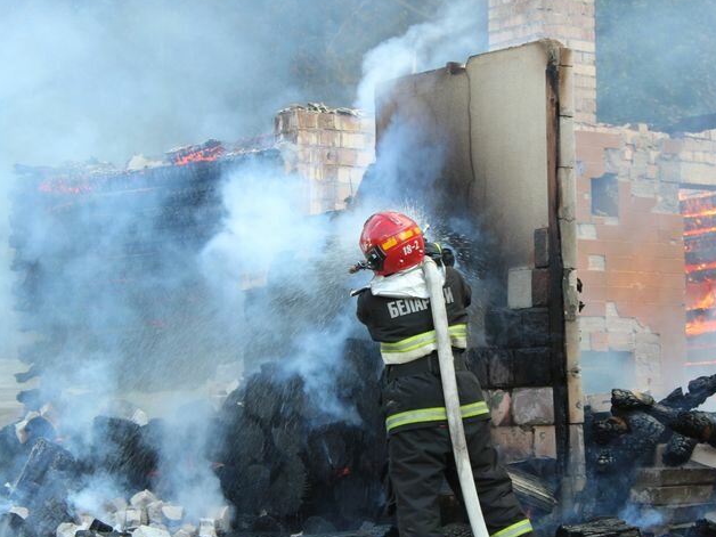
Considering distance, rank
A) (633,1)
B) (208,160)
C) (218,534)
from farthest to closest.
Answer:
1. (633,1)
2. (208,160)
3. (218,534)

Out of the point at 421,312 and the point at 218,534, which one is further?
the point at 218,534

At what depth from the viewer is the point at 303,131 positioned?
44.1ft

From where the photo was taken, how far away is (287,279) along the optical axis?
9223mm

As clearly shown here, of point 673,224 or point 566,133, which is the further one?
point 673,224

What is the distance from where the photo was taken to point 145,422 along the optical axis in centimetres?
872

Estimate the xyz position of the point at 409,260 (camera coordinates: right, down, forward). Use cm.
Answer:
(27, -4, 592)

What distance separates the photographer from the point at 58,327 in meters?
12.8

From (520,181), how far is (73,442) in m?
3.84

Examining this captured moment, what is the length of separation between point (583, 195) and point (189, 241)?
5.98m

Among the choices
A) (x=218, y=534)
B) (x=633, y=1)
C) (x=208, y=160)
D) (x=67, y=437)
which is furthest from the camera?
(x=633, y=1)

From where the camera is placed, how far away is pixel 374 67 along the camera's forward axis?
25041mm

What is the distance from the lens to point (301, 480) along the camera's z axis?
24.5 feet

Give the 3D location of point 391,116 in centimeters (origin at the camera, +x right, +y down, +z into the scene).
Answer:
(26, -115, 867)

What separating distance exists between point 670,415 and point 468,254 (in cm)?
188

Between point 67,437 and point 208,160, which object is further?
point 208,160

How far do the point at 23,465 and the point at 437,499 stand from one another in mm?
3850

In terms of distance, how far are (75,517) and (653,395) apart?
428 inches

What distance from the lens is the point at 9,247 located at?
45.0 feet

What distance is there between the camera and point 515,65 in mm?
7878

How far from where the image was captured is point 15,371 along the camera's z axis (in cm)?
1128

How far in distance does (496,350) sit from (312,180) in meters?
6.17

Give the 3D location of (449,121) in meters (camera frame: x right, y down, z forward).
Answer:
(0.66, -1.06, 8.24)
